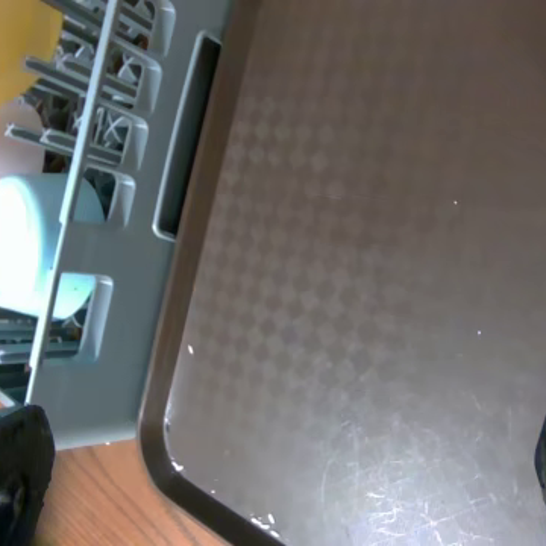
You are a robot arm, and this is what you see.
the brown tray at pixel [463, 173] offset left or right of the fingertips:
right: 9.4 centimetres
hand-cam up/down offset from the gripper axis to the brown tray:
up: 0.8 centimetres
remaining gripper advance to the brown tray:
19.4 centimetres
